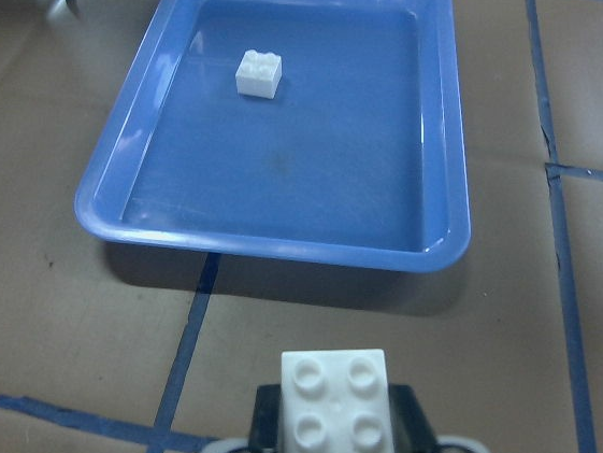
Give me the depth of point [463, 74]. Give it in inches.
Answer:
Looks like 17.9 in.
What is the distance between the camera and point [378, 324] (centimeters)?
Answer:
About 31.7 cm from the camera.
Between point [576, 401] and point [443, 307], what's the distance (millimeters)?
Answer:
About 92 mm apart.
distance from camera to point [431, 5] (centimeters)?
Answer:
Its depth is about 47.0 cm.
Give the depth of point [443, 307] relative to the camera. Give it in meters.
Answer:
Roughly 0.325 m.
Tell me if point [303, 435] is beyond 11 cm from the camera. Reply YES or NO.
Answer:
YES
